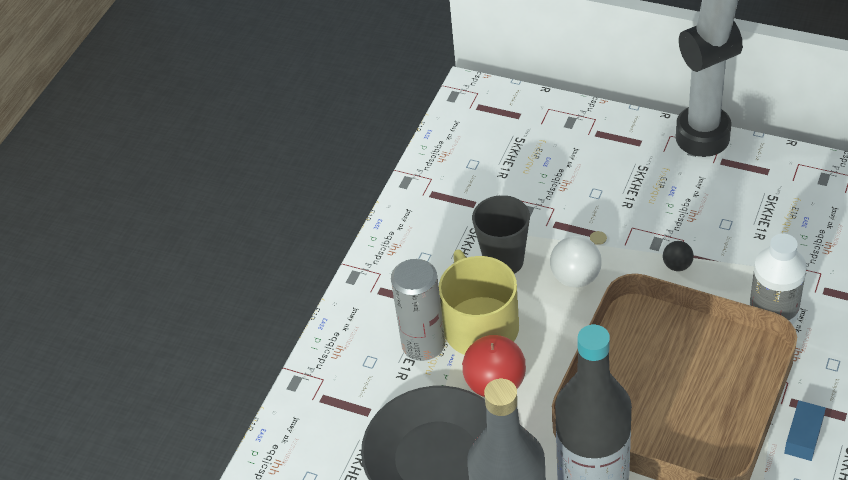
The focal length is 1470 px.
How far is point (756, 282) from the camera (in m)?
1.704
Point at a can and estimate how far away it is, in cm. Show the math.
Pixel: (418, 309)
Edges: (396, 312), (440, 307)
Apparent size = sqrt((440 - 396)^2 + (312 - 307)^2) = 44 px
Real size: about 5.2 cm
Distance = focal length * real size / apparent size = 1470 * 5.2 / 44 = 173.7 cm
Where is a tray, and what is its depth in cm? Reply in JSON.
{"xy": [693, 376], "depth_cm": 170.5}
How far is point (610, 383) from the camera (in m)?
1.429
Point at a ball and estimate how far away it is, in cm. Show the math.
Pixel: (575, 261)
Edges: (550, 262), (601, 262)
Apparent size = 601 - 550 = 51 px
Real size: about 6.1 cm
Distance = focal length * real size / apparent size = 1470 * 6.1 / 51 = 175.8 cm
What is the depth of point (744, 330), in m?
1.741
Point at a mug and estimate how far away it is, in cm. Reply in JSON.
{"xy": [478, 296], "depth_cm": 180.5}
